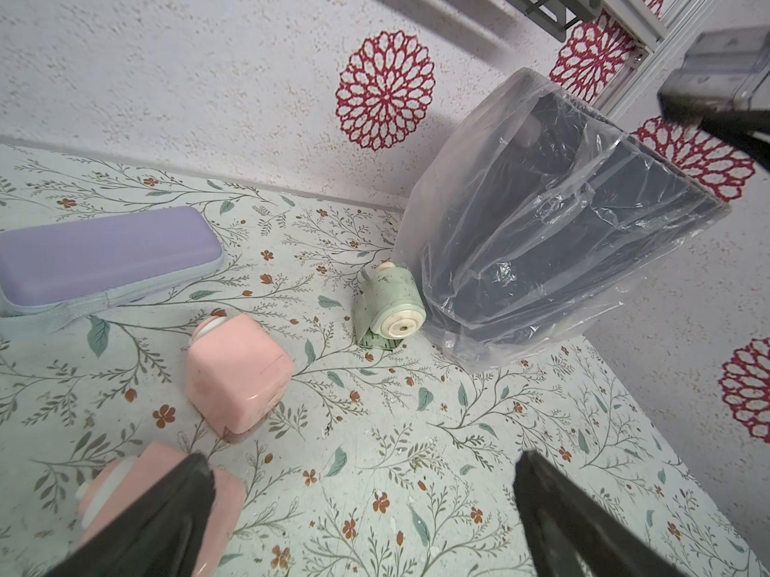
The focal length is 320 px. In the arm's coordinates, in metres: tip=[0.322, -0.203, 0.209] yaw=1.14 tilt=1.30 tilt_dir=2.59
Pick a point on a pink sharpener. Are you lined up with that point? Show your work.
Pink sharpener: at (142, 472)
Going straight down, the gripper lands at: (256, 568)
Error right in the image ≈ -0.078 m
Error up in the image ≈ 0.025 m
Image right, in the arm's axes = (cos(yaw), sin(yaw)) = (cos(1.14), sin(1.14)) = (0.418, 0.909)
Image up, in the arm's axes = (-sin(yaw), cos(yaw)) = (-0.909, 0.418)
Move = error right × image right + error up × image up = -0.078 × (0.418, 0.909) + 0.025 × (-0.909, 0.418) = (-0.055, -0.060) m
Target = tip + move = (0.322, -0.203) + (-0.055, -0.060) = (0.267, -0.263) m
Distance to move = √((-0.055)² + (-0.060)²) = 0.081 m
Lined up (within 0.02 m)? 0.081 ≥ 0.02, so no
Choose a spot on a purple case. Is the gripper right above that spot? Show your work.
Purple case: at (101, 260)
Going straight down, the gripper lands at: (256, 568)
Error right in the image ≈ -0.180 m
Error up in the image ≈ 0.176 m
Image right, in the arm's axes = (cos(yaw), sin(yaw)) = (cos(1.14), sin(1.14)) = (0.418, 0.909)
Image up, in the arm's axes = (-sin(yaw), cos(yaw)) = (-0.909, 0.418)
Move = error right × image right + error up × image up = -0.180 × (0.418, 0.909) + 0.176 × (-0.909, 0.418) = (-0.235, -0.090) m
Target = tip + move = (0.322, -0.203) + (-0.235, -0.090) = (0.087, -0.293) m
Distance to move = √((-0.235)² + (-0.090)²) = 0.252 m
Lined up (within 0.02 m)? 0.252 ≥ 0.02, so no
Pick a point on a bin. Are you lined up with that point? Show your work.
Bin: at (558, 240)
Going straight down, the gripper lands at: (256, 568)
Error right in the image ≈ 0.193 m
Error up in the image ≈ 0.214 m
Image right, in the arm's axes = (cos(yaw), sin(yaw)) = (cos(1.14), sin(1.14)) = (0.418, 0.909)
Image up, in the arm's axes = (-sin(yaw), cos(yaw)) = (-0.909, 0.418)
Move = error right × image right + error up × image up = 0.193 × (0.418, 0.909) + 0.214 × (-0.909, 0.418) = (-0.114, 0.265) m
Target = tip + move = (0.322, -0.203) + (-0.114, 0.265) = (0.208, 0.062) m
Distance to move = √((-0.114)² + 0.265²) = 0.288 m
Lined up (within 0.02 m)? 0.288 ≥ 0.02, so no
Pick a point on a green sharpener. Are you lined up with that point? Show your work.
Green sharpener: at (391, 305)
Going straight down, the gripper lands at: (256, 568)
Error right in the image ≈ 0.076 m
Error up in the image ≈ 0.197 m
Image right, in the arm's axes = (cos(yaw), sin(yaw)) = (cos(1.14), sin(1.14)) = (0.418, 0.909)
Image up, in the arm's axes = (-sin(yaw), cos(yaw)) = (-0.909, 0.418)
Move = error right × image right + error up × image up = 0.076 × (0.418, 0.909) + 0.197 × (-0.909, 0.418) = (-0.147, 0.151) m
Target = tip + move = (0.322, -0.203) + (-0.147, 0.151) = (0.175, -0.052) m
Distance to move = √((-0.147)² + 0.151²) = 0.211 m
Lined up (within 0.02 m)? 0.211 ≥ 0.02, so no
